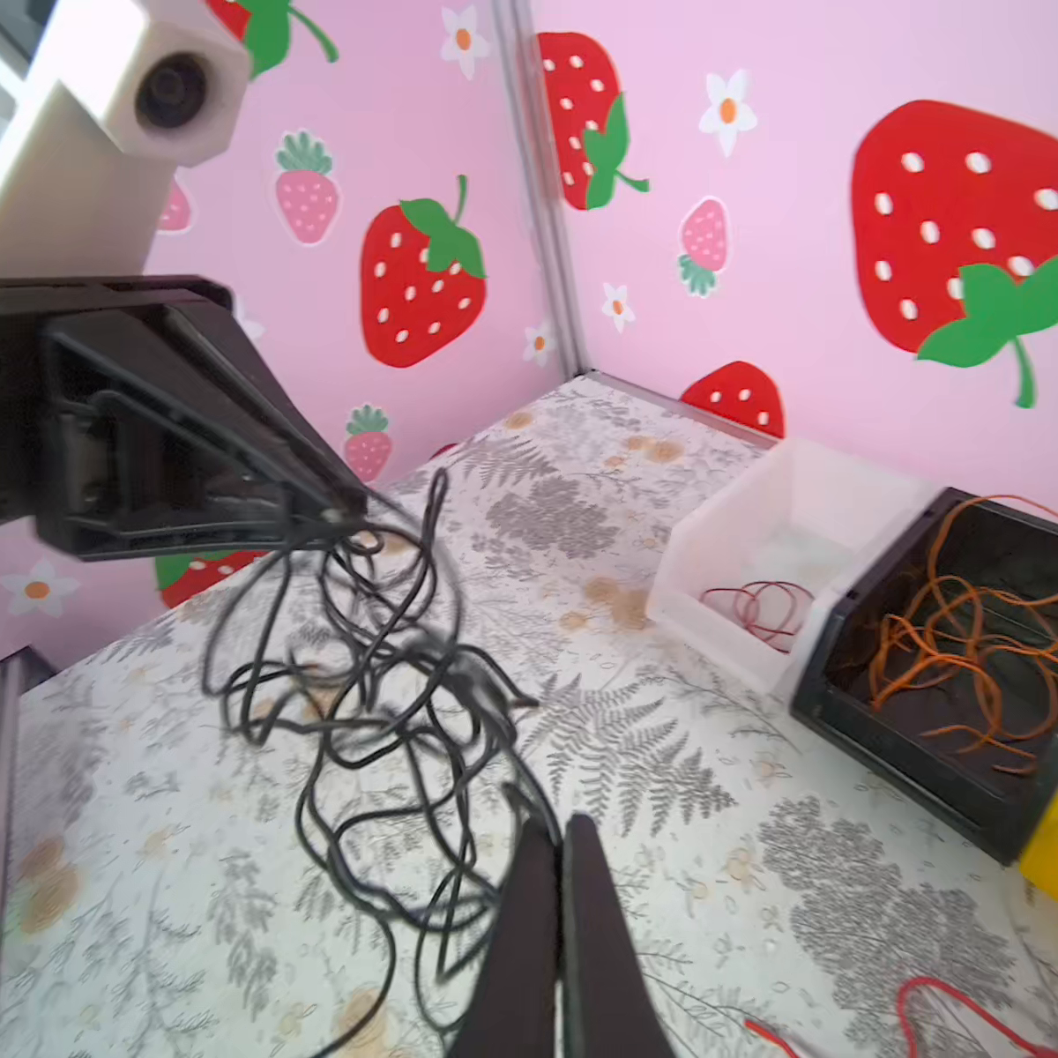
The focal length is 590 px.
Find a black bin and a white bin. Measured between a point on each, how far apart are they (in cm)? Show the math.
Black bin: at (1015, 553), depth ≈ 37.9 cm
White bin: at (815, 512), depth ≈ 50.1 cm
Gap in the image plane ≈ 8.0 cm
Depth gap = 50.1 − 37.9 = 12.2 cm
Distance = √(gap in the image plane² + depth gap²) = √(8.0² + 12.2²) = 14.6 cm
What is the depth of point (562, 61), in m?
0.657
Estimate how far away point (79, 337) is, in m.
0.147
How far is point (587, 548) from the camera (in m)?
0.561
